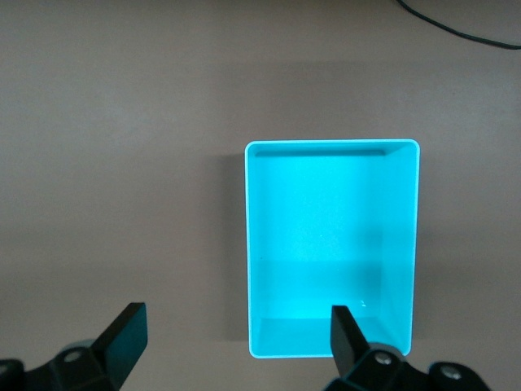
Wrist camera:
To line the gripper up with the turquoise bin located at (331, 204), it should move 5 inches to the right and 0 inches up.
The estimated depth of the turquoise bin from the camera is 21 inches.
